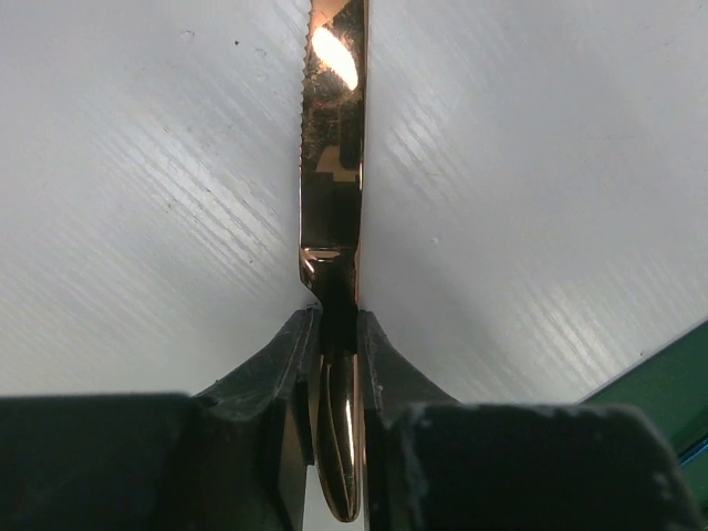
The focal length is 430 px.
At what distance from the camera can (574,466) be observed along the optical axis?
0.099 ft

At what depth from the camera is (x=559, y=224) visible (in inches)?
5.39

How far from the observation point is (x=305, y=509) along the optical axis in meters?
0.069

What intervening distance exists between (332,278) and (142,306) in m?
0.065

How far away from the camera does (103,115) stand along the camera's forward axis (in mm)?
124

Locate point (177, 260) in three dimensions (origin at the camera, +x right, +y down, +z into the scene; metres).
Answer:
(-0.058, -0.003, 0.138)

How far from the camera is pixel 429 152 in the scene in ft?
0.425

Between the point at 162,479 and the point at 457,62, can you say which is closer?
the point at 162,479

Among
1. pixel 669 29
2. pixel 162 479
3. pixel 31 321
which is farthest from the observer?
pixel 31 321

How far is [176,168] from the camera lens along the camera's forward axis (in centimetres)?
12.9

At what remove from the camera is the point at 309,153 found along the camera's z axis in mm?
123

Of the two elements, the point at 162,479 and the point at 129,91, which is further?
the point at 129,91

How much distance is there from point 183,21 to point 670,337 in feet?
0.609

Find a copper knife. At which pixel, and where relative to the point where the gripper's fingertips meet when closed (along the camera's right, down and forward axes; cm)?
(332, 166), offset (-0.3, -4.6, -2.5)

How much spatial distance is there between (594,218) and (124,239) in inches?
5.87

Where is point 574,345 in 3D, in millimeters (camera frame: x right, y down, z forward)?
(76, 27, 151)

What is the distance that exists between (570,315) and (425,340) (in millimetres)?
50

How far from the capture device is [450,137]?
128mm
